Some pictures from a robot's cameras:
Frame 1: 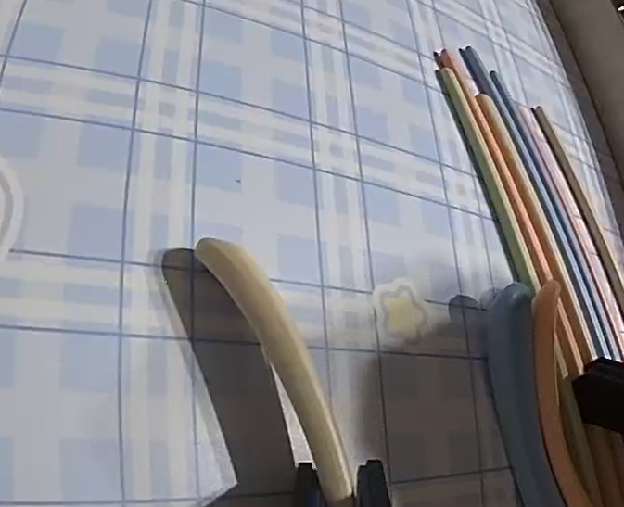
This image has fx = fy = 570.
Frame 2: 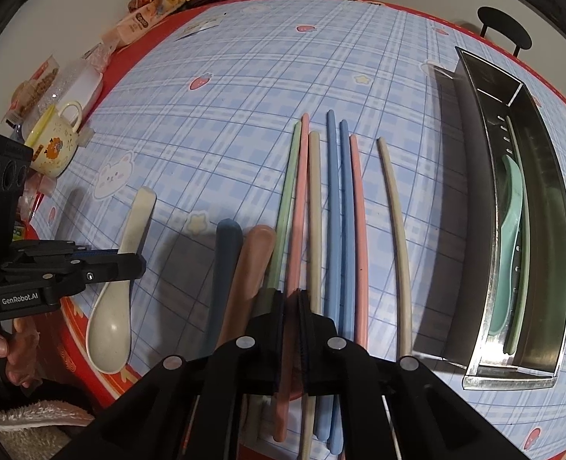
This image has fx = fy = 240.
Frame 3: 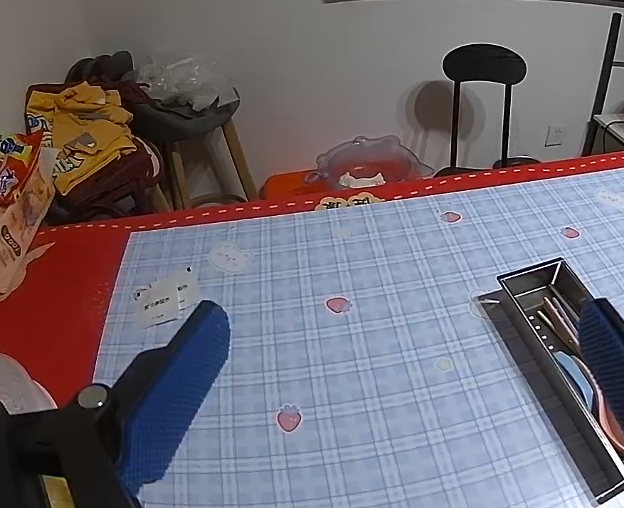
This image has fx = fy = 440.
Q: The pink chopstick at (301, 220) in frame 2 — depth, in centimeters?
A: 14.2cm
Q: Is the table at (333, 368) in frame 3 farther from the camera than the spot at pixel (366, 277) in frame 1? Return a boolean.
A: true
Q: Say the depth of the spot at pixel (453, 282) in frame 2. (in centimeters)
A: 11.5cm
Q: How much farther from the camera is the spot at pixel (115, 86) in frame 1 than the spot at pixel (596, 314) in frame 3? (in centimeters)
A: 4.1cm
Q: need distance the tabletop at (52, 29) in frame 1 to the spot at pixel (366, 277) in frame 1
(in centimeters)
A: 10.8cm
